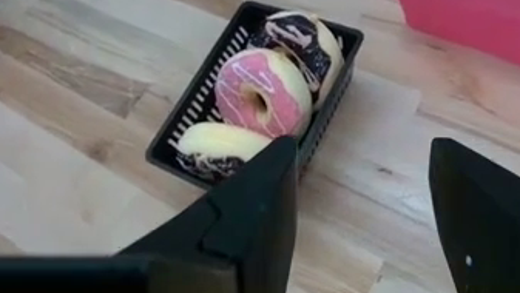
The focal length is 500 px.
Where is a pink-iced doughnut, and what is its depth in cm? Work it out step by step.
Position in the image: (261, 87)
Endpoints: (218, 75), (310, 107)
Span in the image = √((310 − 218)² + (107 − 75)²) = 97 px
True span ≈ 7.8 cm
Distance = focal length × true span ÷ span in the image = 500 × 7.8 ÷ 97 = 40.2 cm
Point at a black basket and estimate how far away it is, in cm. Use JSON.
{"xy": [196, 110], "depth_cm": 39.8}
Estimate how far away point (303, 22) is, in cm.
38.1
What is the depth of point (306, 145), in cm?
36.0
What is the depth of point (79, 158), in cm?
44.6
